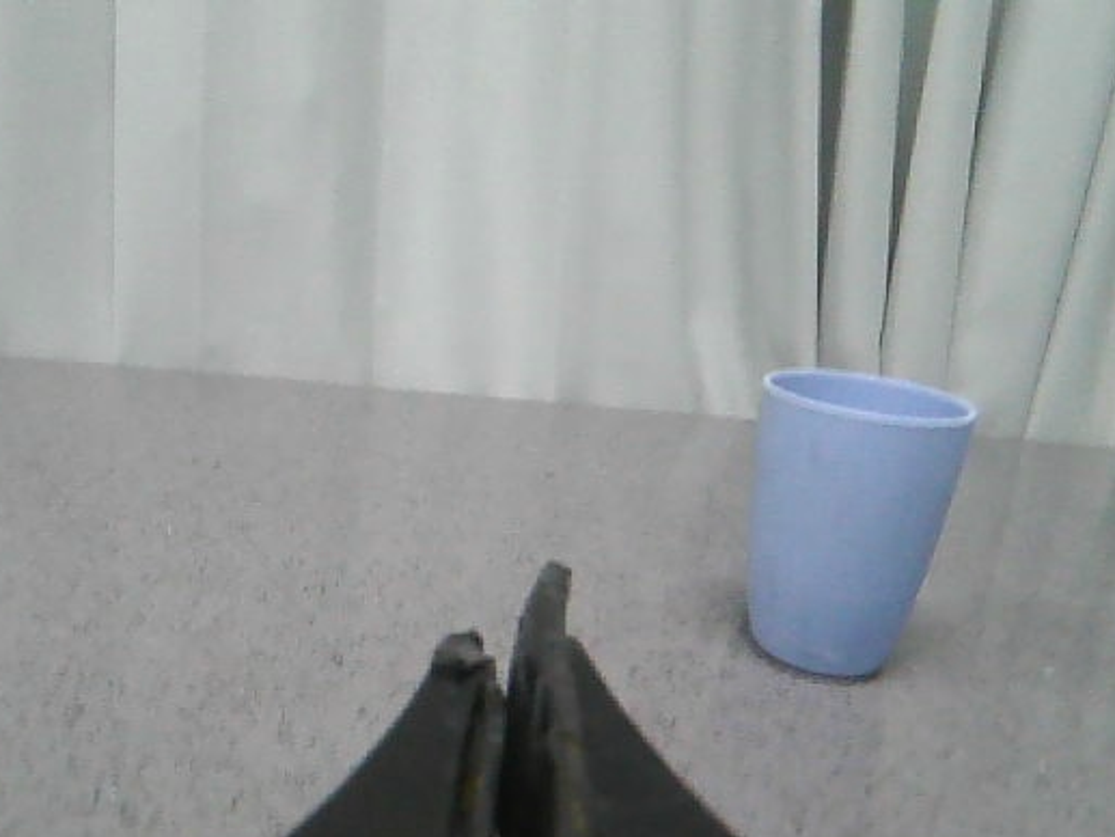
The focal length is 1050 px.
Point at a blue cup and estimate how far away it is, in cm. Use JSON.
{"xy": [857, 451], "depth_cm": 37.4}
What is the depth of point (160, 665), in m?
0.370
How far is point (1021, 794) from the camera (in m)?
0.347
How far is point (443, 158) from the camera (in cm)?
74.9
